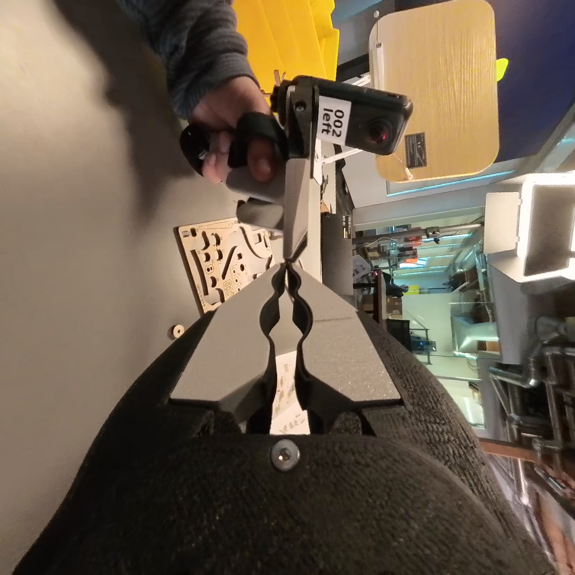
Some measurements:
Estimate how far from the lens pixel [562, 149] is. Answer in centimeters. A rough figure will do. Answer in JSON.

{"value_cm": 276}

How far away from the viewer does pixel [240, 268] sit? Answer in centimeters. A rough figure will do. Answer in JSON.

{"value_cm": 29}

Estimate how far pixel [7, 310] lies from pixel [562, 149] in the physical scene. Answer in centimeters. A rough figure will do. Answer in JSON.

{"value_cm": 450}

